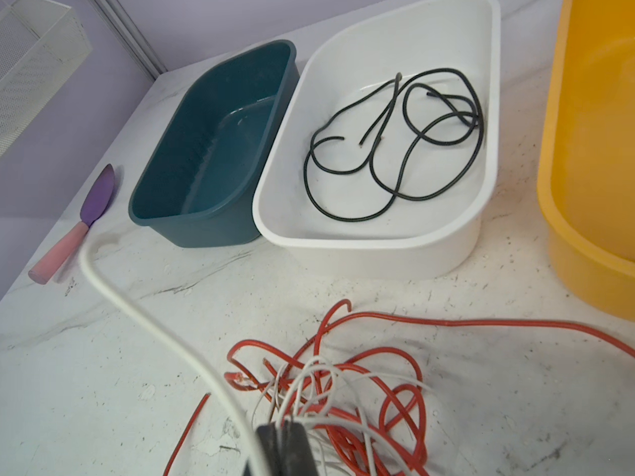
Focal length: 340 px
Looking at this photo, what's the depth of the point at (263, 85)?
44.3 centimeters.

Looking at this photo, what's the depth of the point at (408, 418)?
20.6 centimeters.

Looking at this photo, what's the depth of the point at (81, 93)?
61.8 centimeters.

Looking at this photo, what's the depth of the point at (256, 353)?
26.8 centimeters.

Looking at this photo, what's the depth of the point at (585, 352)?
19.9 centimeters.

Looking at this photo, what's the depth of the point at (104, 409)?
29.3 centimeters.

